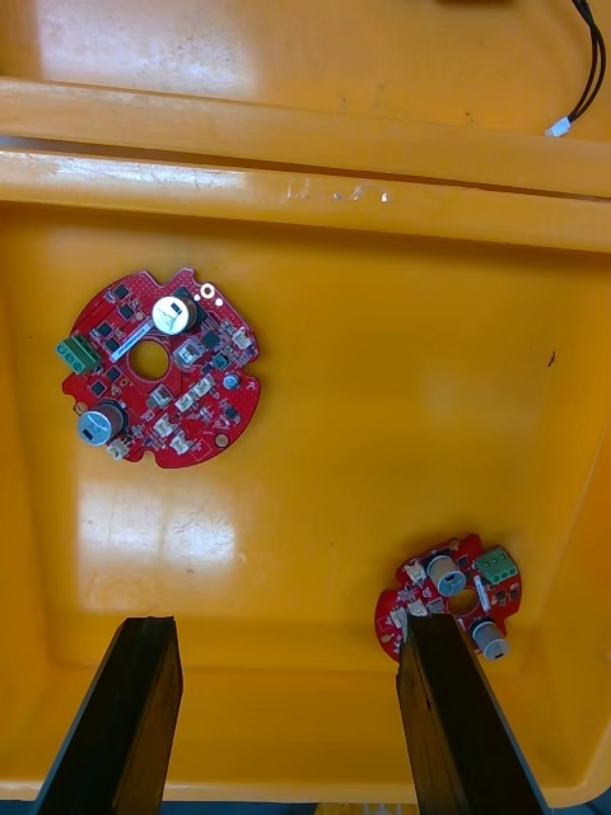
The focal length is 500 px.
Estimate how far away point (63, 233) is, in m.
0.217
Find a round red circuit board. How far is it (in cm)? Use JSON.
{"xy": [204, 395], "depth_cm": 23.4}
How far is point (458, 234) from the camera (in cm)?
16.0
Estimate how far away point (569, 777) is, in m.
0.271
